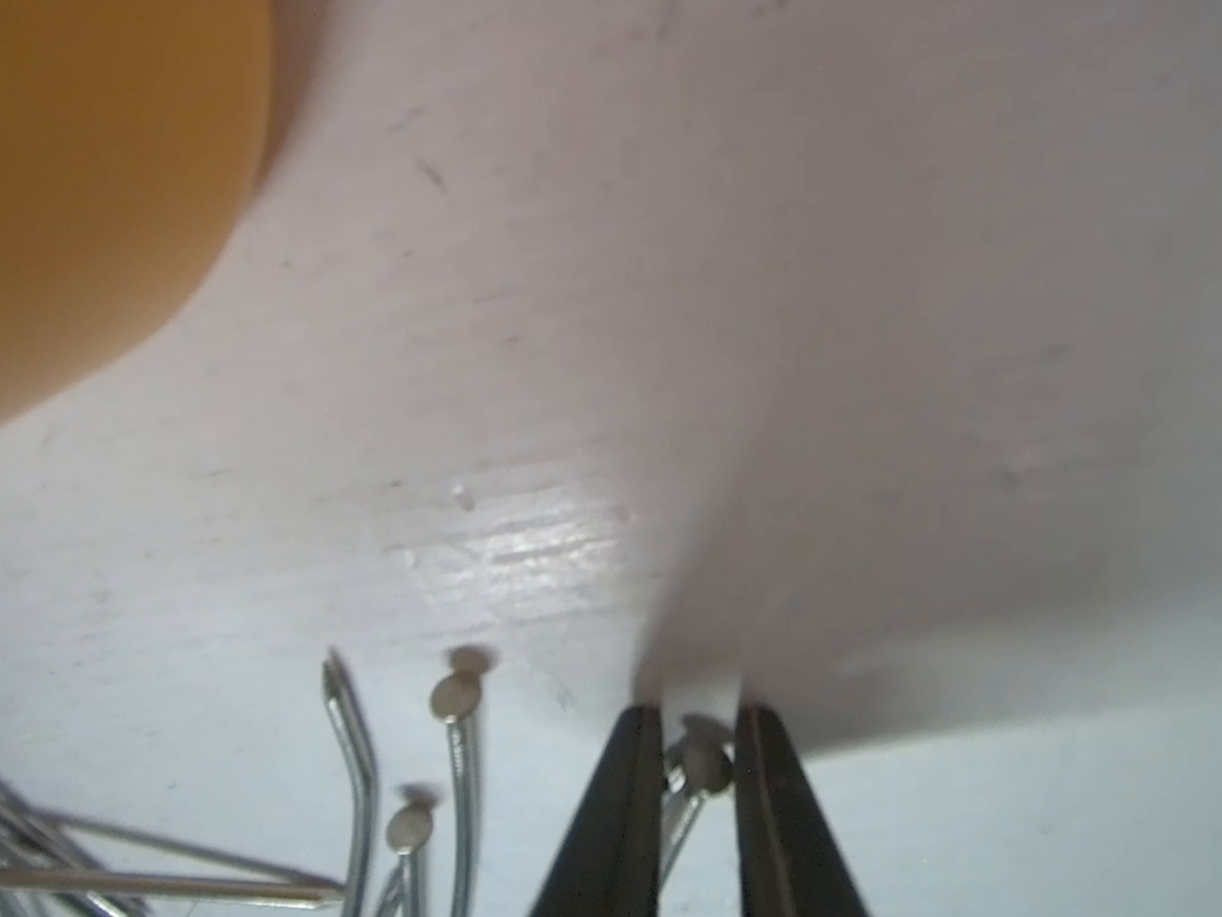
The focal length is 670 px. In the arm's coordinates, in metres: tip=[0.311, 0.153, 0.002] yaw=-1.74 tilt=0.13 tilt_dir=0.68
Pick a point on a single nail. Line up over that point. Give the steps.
Single nail: at (701, 768)
Spot straight below the gripper: (700, 742)
Gap right in the image ≈ 0.001 m
Gap up in the image ≈ 0.002 m
Image right, in the arm's axes = (cos(yaw), sin(yaw)) = (cos(-1.74), sin(-1.74)) = (-0.168, -0.986)
Image up, in the arm's axes = (-sin(yaw), cos(yaw)) = (0.986, -0.168)
Move = gap right × image right + gap up × image up = 0.001 × (-0.168, -0.986) + 0.002 × (0.986, -0.168) = (0.002, -0.001) m
Goal = tip + move = (0.311, 0.153) + (0.002, -0.001) = (0.313, 0.152) m
Length of the move = √(0.002² + (-0.001)²) = 0.002 m
Lined up before moving (within 0.02 m)? 0.002 < 0.02, so yes
